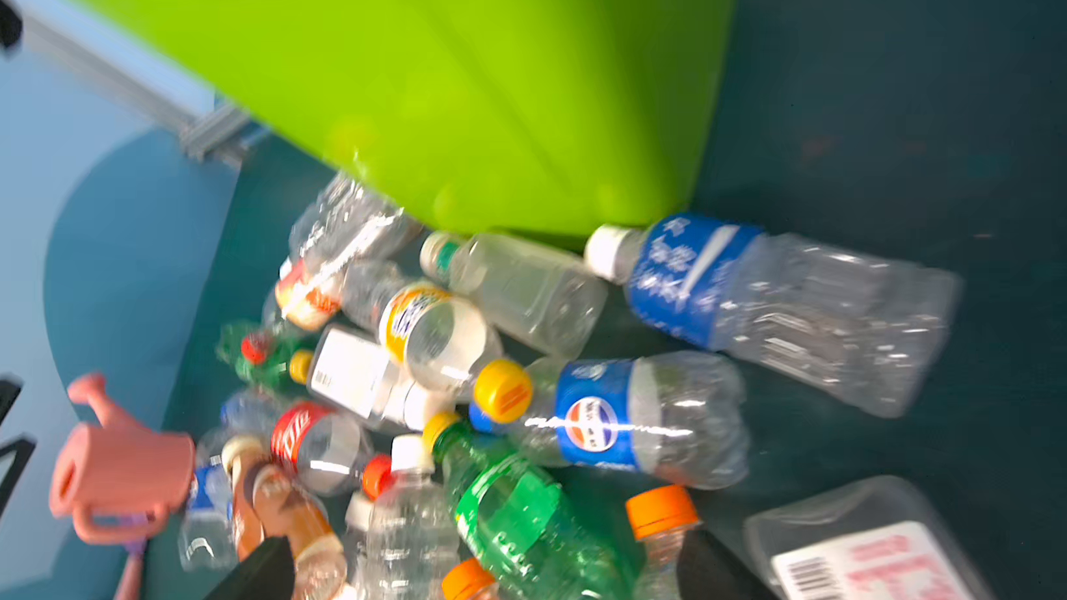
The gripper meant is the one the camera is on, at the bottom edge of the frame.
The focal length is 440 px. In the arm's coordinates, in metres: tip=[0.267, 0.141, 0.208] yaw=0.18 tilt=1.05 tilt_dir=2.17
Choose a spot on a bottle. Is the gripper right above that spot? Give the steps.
Bottle: pixel (822, 312)
Where the gripper would land: (660, 540)
Offset right in the picture ~ 0.087 m
Offset up in the picture ~ 0.081 m
Picture right, in the arm's axes = (cos(yaw), sin(yaw)) = (cos(0.18), sin(0.18)) = (0.984, 0.179)
Picture up, in the arm's axes = (-sin(yaw), cos(yaw)) = (-0.179, 0.984)
Move = offset right * picture right + offset up * picture up = 0.087 * (0.984, 0.179) + 0.081 * (-0.179, 0.984) = (0.071, 0.095) m
Goal = tip + move = (0.267, 0.141) + (0.071, 0.095) = (0.338, 0.236) m
Distance to move = sqrt(0.071**2 + 0.095**2) = 0.119 m
Lined up (within 0.02 m)? 0.119 >= 0.02, so no
